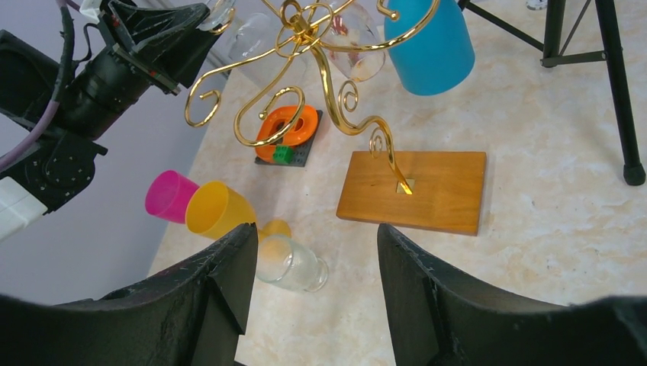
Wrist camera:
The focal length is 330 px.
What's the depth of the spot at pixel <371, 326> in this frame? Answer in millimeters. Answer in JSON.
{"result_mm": 457}
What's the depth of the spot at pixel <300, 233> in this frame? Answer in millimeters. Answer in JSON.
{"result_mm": 581}
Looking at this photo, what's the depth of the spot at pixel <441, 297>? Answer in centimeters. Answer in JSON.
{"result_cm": 7}
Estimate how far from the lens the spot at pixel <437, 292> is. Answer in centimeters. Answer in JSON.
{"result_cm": 8}
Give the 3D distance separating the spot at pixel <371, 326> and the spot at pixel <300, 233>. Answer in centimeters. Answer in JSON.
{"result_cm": 20}
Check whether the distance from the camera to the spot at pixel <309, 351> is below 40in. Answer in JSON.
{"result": true}
